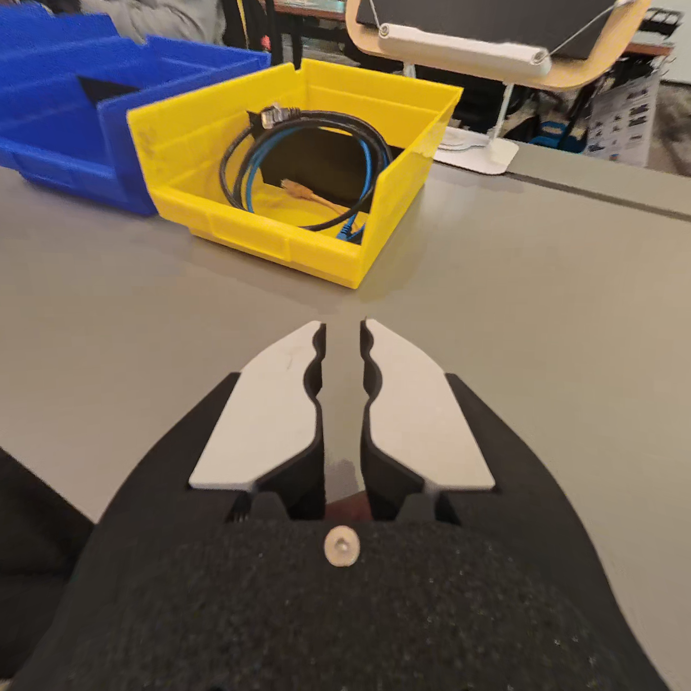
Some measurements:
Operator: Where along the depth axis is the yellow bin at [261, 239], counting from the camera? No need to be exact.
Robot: roughly 24 cm
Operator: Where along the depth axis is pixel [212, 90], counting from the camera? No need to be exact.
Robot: roughly 28 cm
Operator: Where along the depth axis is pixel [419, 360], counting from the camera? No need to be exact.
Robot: roughly 10 cm
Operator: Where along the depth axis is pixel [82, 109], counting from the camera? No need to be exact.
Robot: roughly 38 cm
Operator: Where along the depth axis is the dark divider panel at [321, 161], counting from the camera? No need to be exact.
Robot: roughly 32 cm
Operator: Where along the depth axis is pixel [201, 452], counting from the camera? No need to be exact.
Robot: roughly 7 cm
